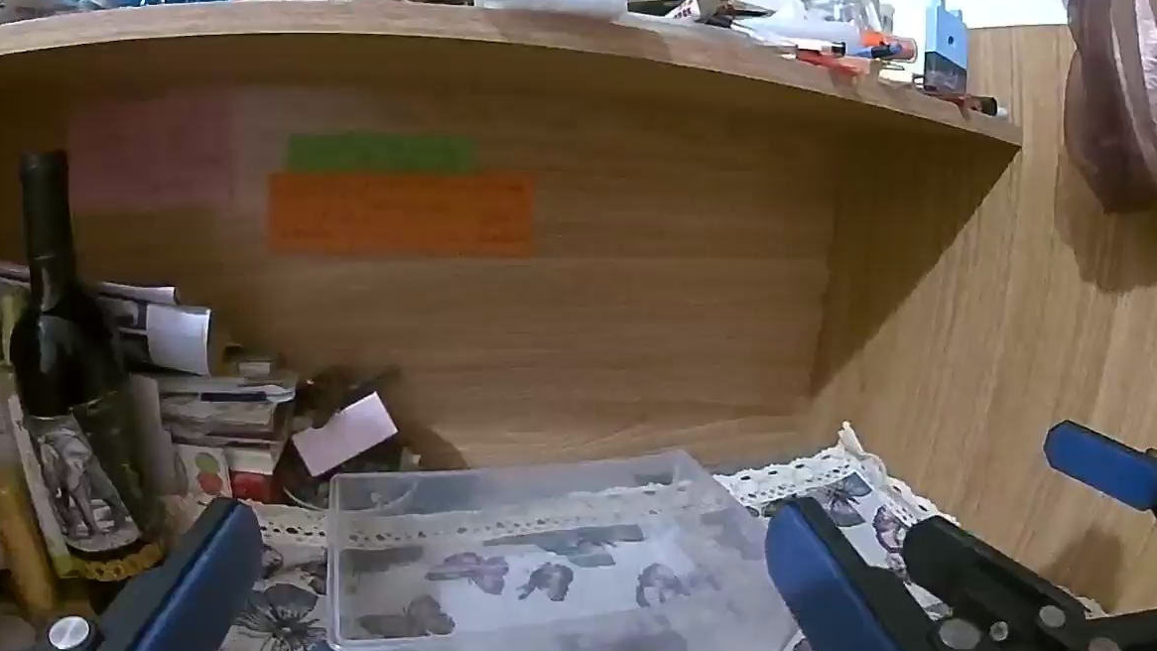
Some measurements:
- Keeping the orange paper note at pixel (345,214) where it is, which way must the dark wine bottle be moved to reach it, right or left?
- Right
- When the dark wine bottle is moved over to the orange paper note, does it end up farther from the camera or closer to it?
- Farther
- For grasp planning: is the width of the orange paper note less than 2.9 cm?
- No
